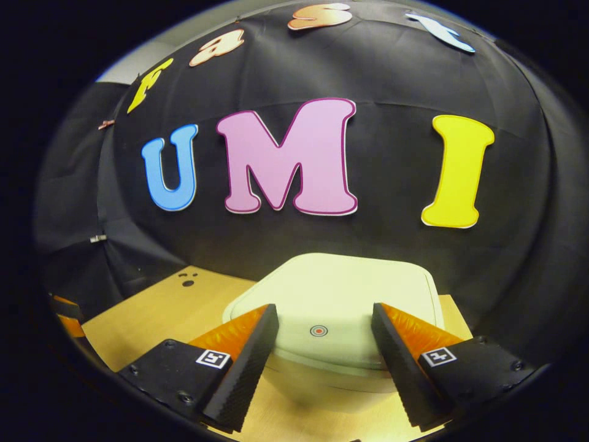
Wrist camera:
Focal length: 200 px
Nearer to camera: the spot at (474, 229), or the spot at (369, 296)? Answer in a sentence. Between the spot at (474, 229) and the spot at (369, 296), the one closer to the camera is the spot at (369, 296).
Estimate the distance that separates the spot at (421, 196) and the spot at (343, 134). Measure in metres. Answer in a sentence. The spot at (343, 134) lies at a distance from the spot at (421, 196) of about 0.229m.
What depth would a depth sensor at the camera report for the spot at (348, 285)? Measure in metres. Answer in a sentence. From the viewpoint of this photo, the spot at (348, 285) is 0.208m away.
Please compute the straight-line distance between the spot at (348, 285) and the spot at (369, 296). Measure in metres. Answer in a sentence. A string stretched from the spot at (348, 285) to the spot at (369, 296) would measure 0.033m.
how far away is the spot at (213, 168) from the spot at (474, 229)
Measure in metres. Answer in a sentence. As the crow flies, the spot at (474, 229) to the spot at (213, 168) is 0.717m.
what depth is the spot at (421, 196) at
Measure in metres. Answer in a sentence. In camera coordinates, the spot at (421, 196) has a depth of 0.355m.
